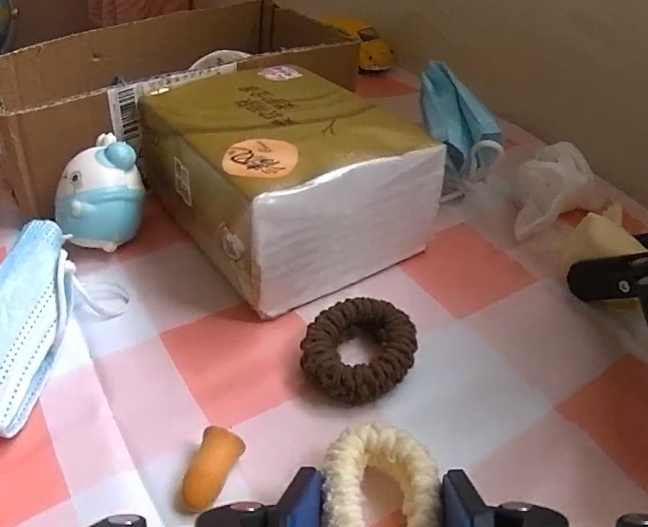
Which lies at a shorter distance from the camera: point [318, 61] or point [344, 252]?
(A) point [318, 61]
(B) point [344, 252]
Answer:
(B) point [344, 252]
how far away is point [395, 415] from the camera in this shot
(A) 192 mm
(B) 853 mm
(C) 1794 mm
(D) 405 mm
Answer:
(A) 192 mm
Say the depth of point [358, 210].
(A) 432 mm
(B) 61 mm
(C) 117 mm
(D) 225 mm
Answer:
(D) 225 mm
Estimate the distance from the camera to point [19, 445].
(A) 340 mm
(B) 91 mm
(C) 176 mm
Answer:
(C) 176 mm
